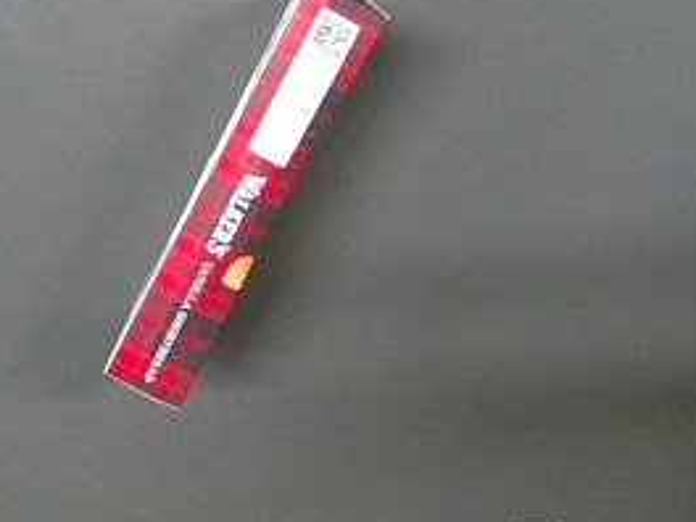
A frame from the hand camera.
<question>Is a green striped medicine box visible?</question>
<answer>No.</answer>
<question>Length of the straight line joining the spot at (309, 112) and the spot at (296, 230)? In cm, please.</question>
<answer>10.7 centimetres.</answer>
<question>Is there a red snack box in this image?</question>
<answer>Yes.</answer>
<question>how far is it the spot at (270, 286) to the spot at (40, 17)
In cm, please.</question>
<answer>18.9 centimetres.</answer>
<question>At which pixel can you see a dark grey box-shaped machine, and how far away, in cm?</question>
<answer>Dark grey box-shaped machine not visible.</answer>
